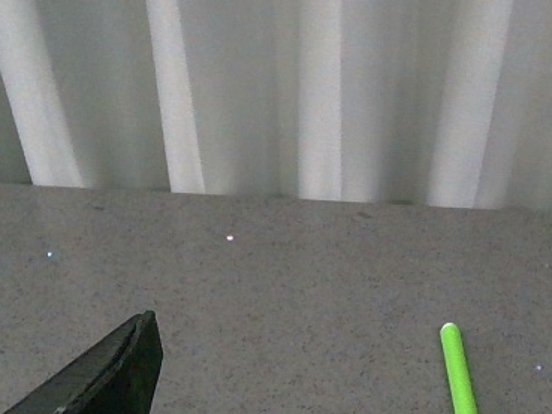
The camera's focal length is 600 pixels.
Depth-wise, point column 171, row 372 or point column 442, row 51: which comes first?
a: point column 171, row 372
b: point column 442, row 51
a
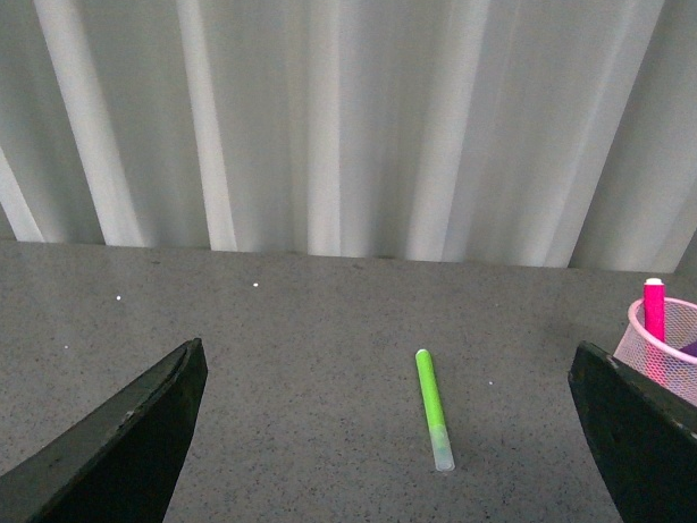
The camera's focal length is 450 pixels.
Depth-wise, point column 221, row 27 or point column 72, row 134: which comes first?
a: point column 72, row 134
b: point column 221, row 27
b
